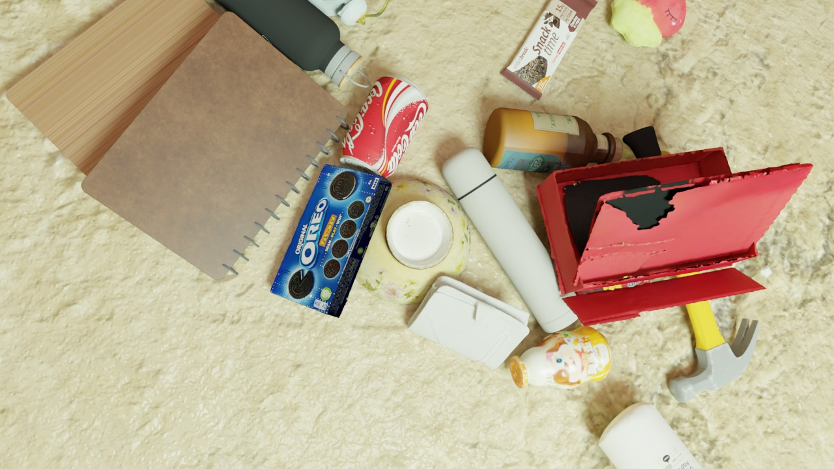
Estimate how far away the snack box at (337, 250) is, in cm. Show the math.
Opposite edges: (358, 171), (303, 306)
True span ≈ 15.0 cm
Apparent span = √((358 − 303)² + (306 − 171)²) = 146 px
Focal length ≈ 600 px
Distance from the camera = focal length × true span ÷ apparent span = 600 × 15.0 ÷ 146 = 61.6 cm
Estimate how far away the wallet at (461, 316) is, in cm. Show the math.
Opposite edges: (423, 298), (520, 342)
True span ≈ 11.4 cm
Apparent span = √((520 − 423)² + (342 − 298)²) = 107 px
Distance from the camera = focal length × true span ÷ apparent span = 600 × 11.4 ÷ 107 = 63.9 cm
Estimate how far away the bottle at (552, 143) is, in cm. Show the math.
Opposite edges: (484, 136), (622, 151)
True span ≈ 16.0 cm
Apparent span = √((622 − 484)² + (151 − 136)²) = 139 px
Distance from the camera = focal length × true span ÷ apparent span = 600 × 16.0 ÷ 139 = 69.1 cm
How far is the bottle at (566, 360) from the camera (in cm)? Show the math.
Opposite edges: (510, 373), (609, 348)
True span ≈ 11.3 cm
Apparent span = √((609 − 510)² + (373 − 348)²) = 102 px
Distance from the camera = focal length × true span ÷ apparent span = 600 × 11.3 ÷ 102 = 66.5 cm
